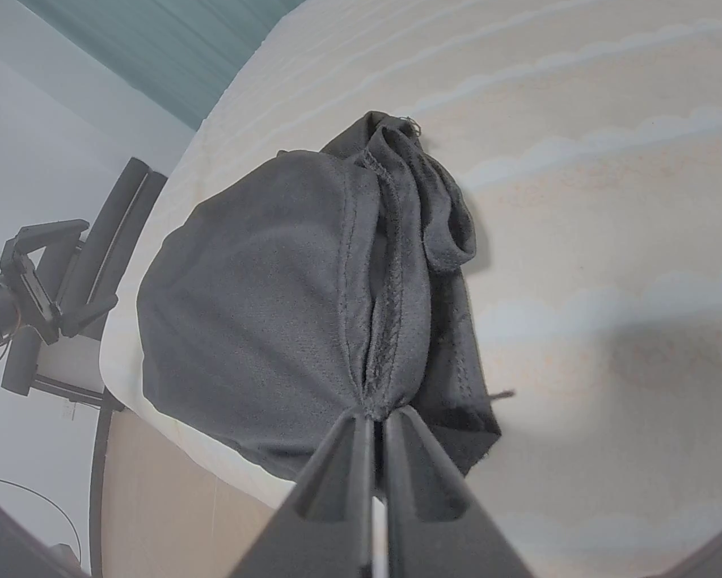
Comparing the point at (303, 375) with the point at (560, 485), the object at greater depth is the point at (303, 375).
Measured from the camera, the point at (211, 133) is 55 centimetres away.
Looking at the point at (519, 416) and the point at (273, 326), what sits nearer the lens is the point at (519, 416).
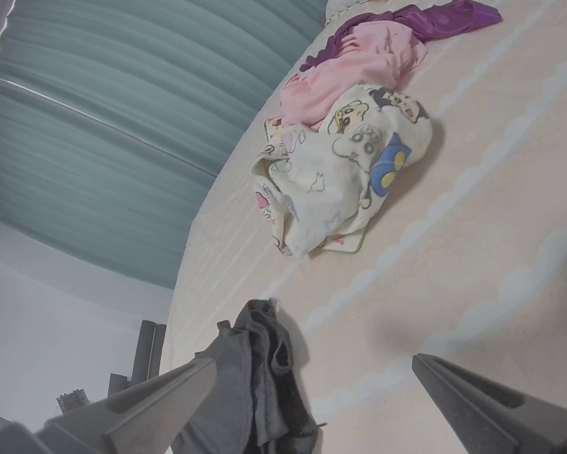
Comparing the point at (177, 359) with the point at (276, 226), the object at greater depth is the point at (177, 359).
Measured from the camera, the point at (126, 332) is 190 centimetres away.
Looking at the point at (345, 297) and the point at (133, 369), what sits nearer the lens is the point at (345, 297).
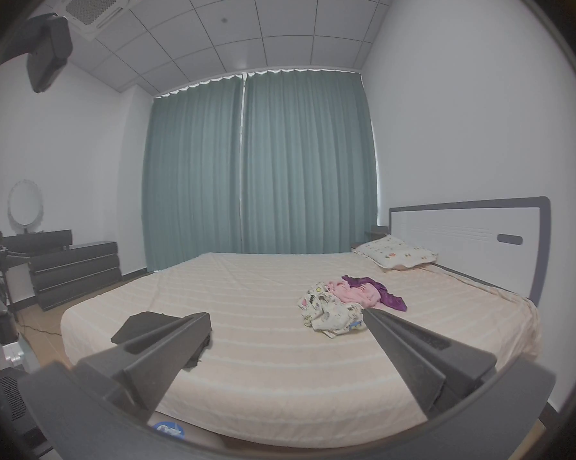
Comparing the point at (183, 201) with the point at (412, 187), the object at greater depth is the point at (183, 201).
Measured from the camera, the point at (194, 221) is 201 centimetres away.
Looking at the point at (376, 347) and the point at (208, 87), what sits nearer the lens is the point at (376, 347).
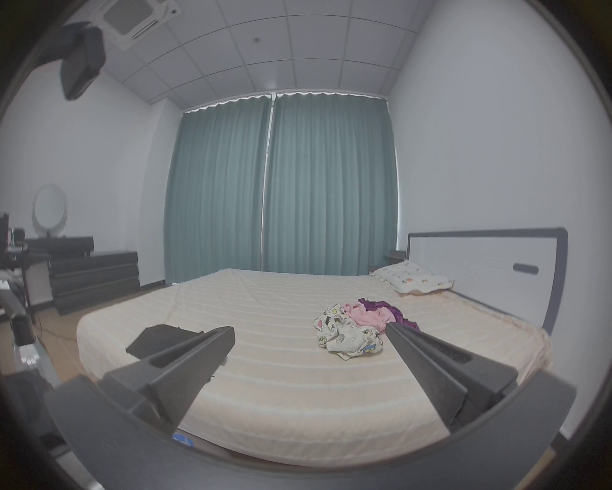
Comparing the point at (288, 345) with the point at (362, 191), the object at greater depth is the point at (362, 191).
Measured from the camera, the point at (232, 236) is 202 centimetres away.
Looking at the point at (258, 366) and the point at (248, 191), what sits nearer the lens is the point at (258, 366).
